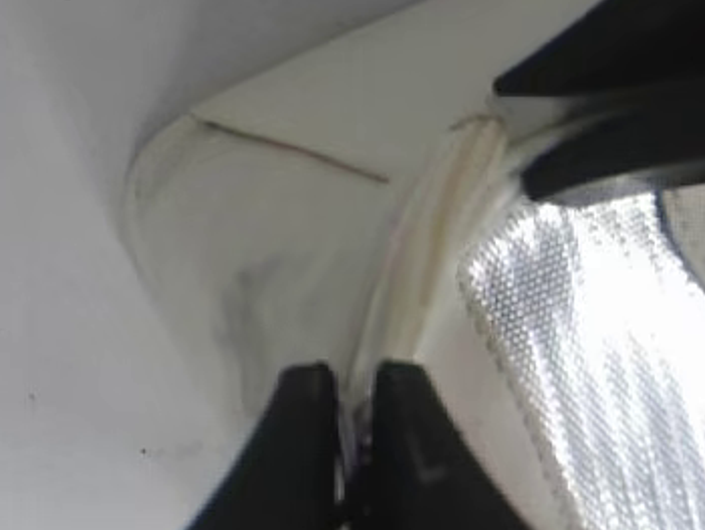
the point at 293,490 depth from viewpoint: 0.09 m
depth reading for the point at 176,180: 0.24 m
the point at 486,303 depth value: 0.16 m
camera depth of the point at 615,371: 0.17 m
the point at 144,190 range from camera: 0.26 m
